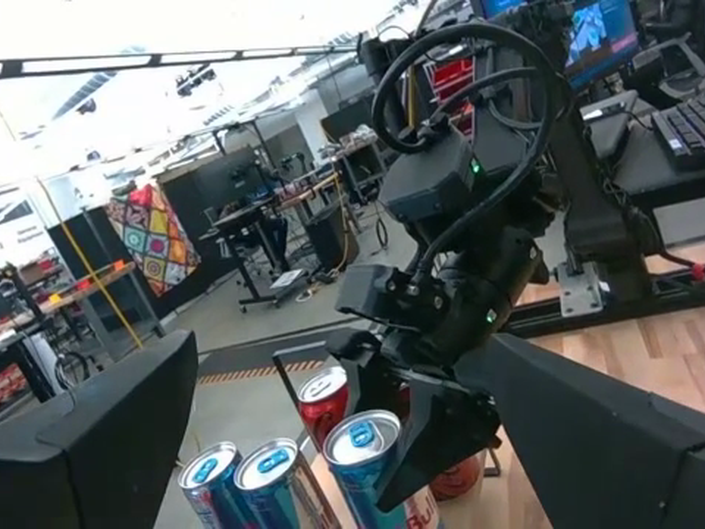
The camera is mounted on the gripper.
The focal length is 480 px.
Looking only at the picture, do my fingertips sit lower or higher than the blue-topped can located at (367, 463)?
Higher
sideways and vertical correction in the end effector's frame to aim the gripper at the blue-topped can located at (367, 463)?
Right by 30 mm / down by 151 mm
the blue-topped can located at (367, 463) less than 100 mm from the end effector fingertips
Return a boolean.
False
